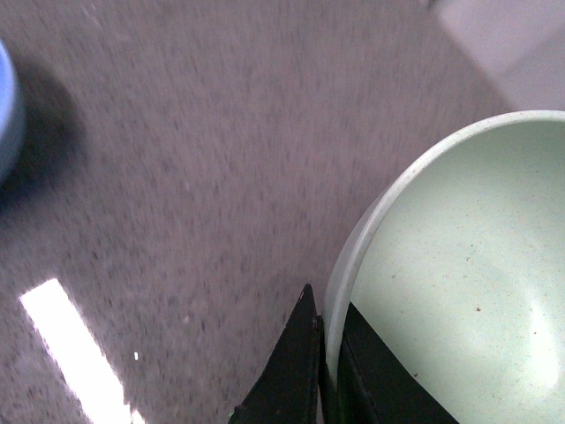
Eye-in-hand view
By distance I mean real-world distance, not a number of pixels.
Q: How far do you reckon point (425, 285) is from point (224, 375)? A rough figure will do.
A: About 129 millimeters
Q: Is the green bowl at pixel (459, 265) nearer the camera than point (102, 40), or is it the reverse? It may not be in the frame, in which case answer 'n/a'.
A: The green bowl at pixel (459, 265)
